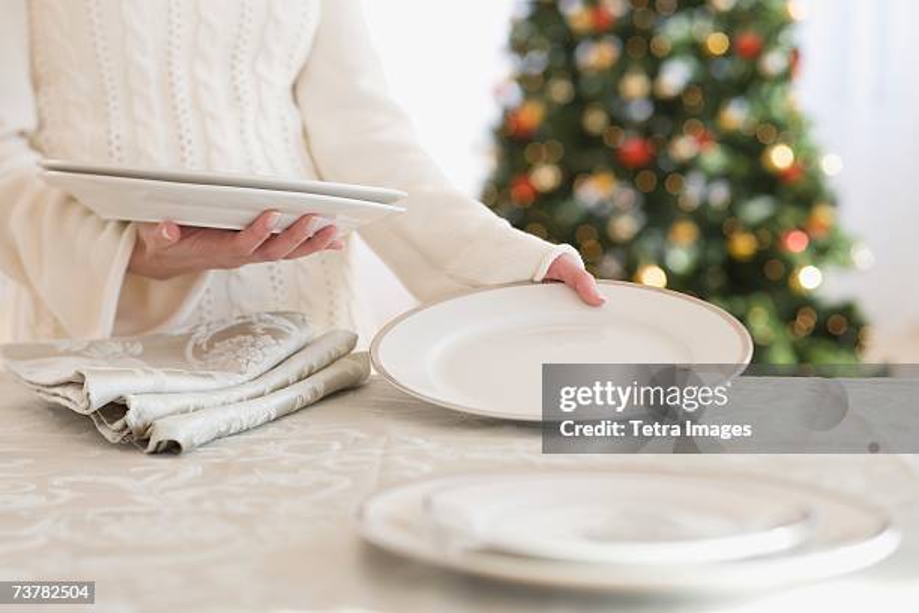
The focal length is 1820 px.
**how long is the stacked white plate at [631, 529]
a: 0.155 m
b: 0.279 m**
b

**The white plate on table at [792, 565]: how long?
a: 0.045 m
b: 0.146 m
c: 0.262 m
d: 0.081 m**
c

